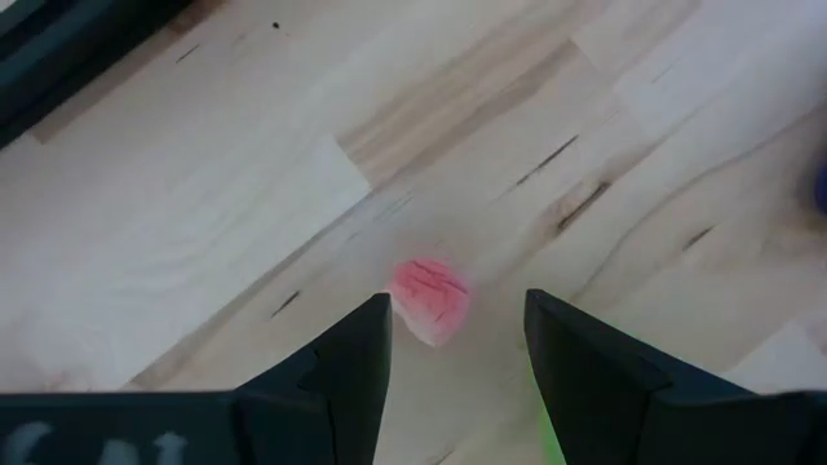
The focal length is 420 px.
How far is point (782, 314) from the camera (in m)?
0.148
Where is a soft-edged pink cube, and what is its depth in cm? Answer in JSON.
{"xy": [427, 288], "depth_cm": 14.1}
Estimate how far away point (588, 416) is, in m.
0.074
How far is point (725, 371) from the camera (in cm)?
14.8
